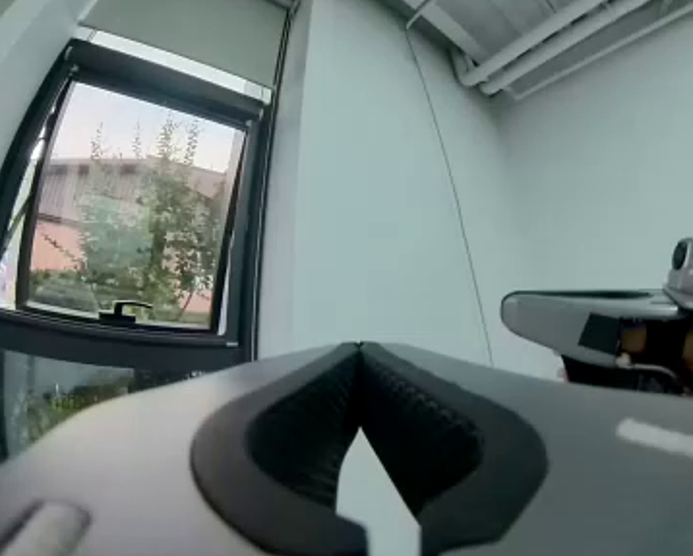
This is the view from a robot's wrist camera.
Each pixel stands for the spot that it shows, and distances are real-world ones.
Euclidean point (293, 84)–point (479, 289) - 102 cm.
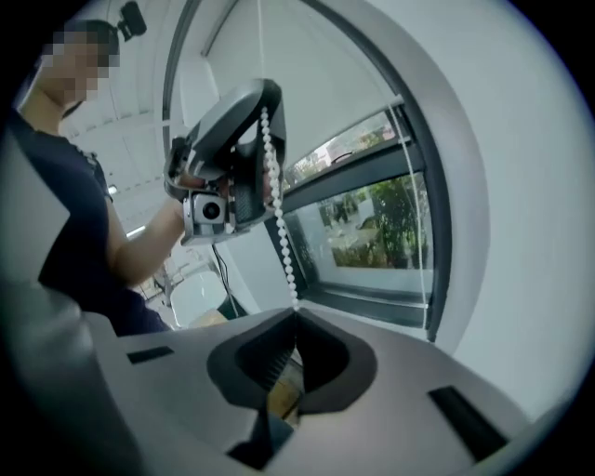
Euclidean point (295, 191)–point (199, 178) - 48 cm.
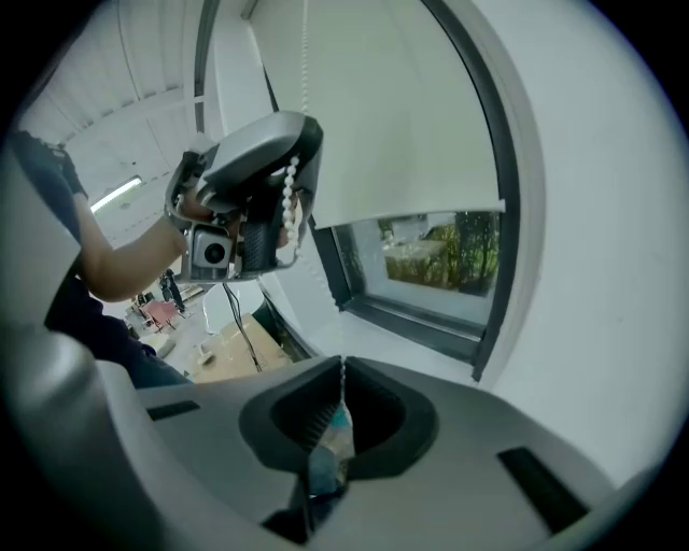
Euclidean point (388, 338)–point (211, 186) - 73 cm.
